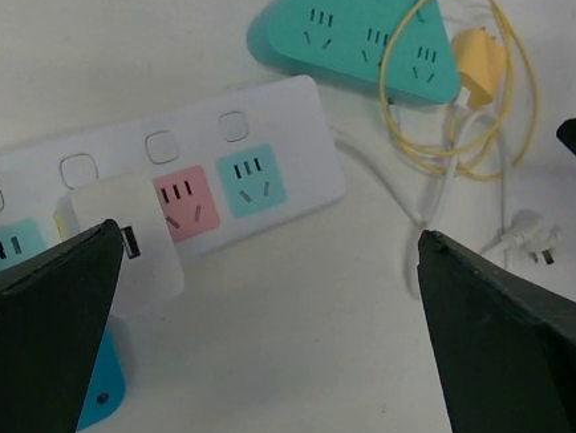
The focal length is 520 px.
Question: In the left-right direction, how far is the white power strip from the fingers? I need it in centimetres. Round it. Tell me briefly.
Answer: 2 centimeters to the left, roughly.

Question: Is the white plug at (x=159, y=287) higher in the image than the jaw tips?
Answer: No.

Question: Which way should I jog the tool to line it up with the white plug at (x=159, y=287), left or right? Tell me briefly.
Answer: Confirmed: left.

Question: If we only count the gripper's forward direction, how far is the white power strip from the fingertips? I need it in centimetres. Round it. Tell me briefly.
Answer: 11 centimeters.

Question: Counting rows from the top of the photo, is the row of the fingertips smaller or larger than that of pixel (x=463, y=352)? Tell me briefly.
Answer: The row number is smaller for the fingertips.

